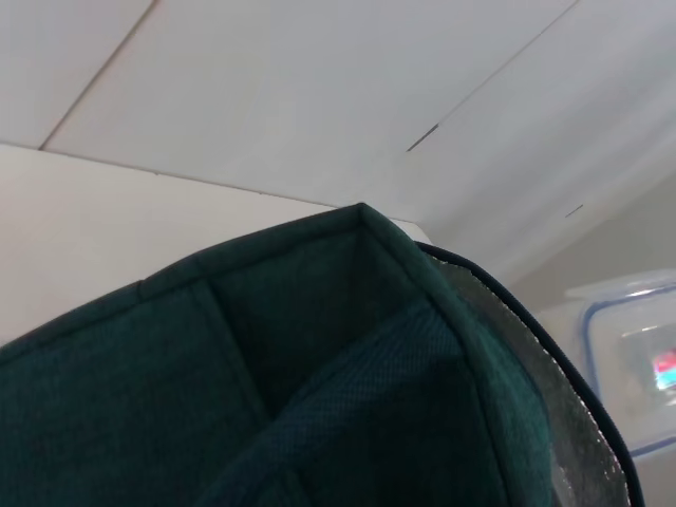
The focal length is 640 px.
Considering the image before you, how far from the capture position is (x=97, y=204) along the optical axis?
442 millimetres

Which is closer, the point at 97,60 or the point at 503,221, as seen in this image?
the point at 97,60

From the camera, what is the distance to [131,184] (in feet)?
1.577

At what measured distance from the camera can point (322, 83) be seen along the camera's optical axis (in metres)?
0.507

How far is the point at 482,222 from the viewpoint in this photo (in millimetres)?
1049

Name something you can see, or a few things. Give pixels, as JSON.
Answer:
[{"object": "lunch box", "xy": [634, 359]}]

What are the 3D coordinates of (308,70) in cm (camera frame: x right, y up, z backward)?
(-1.7, 14.0, -48.4)

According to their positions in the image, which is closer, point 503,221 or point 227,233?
point 227,233

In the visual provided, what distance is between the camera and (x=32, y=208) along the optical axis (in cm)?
39.5

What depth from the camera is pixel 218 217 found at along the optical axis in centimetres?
54.4

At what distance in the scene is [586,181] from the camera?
114.6 cm

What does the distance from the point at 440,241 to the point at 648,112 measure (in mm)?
363

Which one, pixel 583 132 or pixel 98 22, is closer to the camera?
pixel 98 22

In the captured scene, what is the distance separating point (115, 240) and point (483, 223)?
734 millimetres

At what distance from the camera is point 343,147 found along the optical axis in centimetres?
61.1

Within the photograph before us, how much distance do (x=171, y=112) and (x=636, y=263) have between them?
1.400 m

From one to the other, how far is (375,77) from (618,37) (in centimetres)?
33.0

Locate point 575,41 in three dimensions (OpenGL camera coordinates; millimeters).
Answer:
(247, 218, -660)
